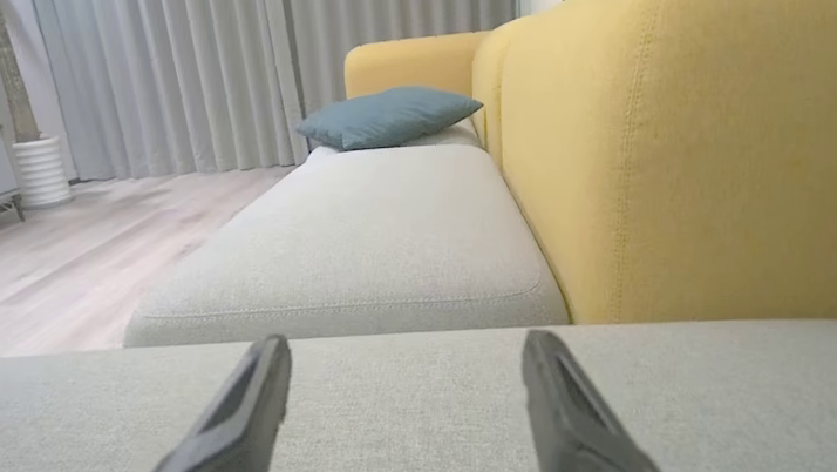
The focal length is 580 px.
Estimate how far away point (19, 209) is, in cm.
300.1
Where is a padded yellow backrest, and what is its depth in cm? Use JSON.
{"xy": [722, 86], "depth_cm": 51.0}
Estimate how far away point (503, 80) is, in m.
1.53
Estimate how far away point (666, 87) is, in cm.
52.4
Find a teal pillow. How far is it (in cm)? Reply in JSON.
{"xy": [383, 119], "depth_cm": 172.3}
